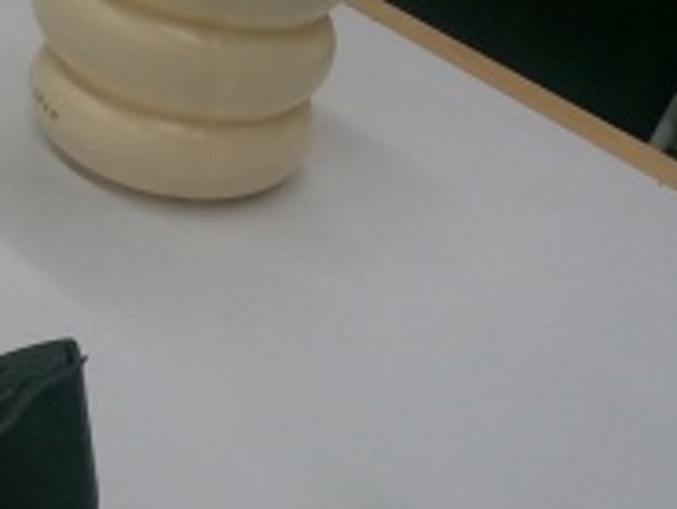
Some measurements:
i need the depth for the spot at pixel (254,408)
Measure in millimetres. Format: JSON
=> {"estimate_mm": 219}
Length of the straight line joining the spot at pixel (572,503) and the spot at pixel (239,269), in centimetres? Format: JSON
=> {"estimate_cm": 12.9}
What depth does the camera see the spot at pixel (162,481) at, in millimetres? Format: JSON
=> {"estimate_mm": 192}
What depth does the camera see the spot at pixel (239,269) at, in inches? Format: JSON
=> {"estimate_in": 10.5}
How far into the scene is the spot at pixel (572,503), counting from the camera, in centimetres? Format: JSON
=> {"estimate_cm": 22.2}
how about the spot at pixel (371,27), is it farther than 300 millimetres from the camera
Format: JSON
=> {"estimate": true}
